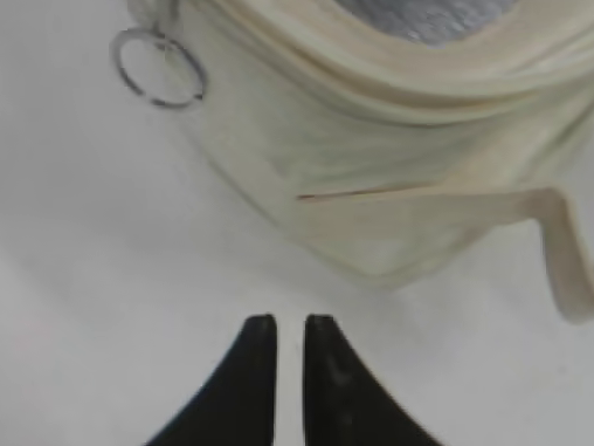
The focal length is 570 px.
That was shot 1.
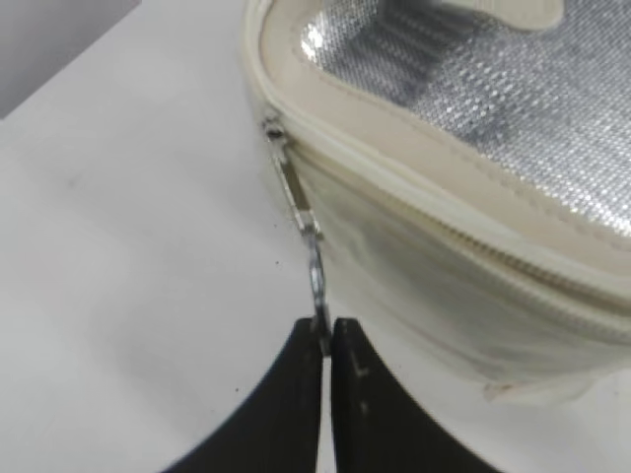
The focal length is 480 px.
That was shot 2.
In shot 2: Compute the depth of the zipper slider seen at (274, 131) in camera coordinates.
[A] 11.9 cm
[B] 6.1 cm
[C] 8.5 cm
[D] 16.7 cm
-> A
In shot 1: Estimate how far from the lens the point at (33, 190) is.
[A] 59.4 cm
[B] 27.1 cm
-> B
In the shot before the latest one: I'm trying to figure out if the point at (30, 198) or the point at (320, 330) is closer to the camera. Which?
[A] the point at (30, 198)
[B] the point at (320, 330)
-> B
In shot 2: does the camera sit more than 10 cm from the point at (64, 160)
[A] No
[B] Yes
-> B
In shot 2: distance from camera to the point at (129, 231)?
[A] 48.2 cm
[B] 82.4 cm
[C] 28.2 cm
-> C
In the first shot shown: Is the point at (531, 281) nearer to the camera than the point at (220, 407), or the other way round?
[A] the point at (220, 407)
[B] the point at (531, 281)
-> A
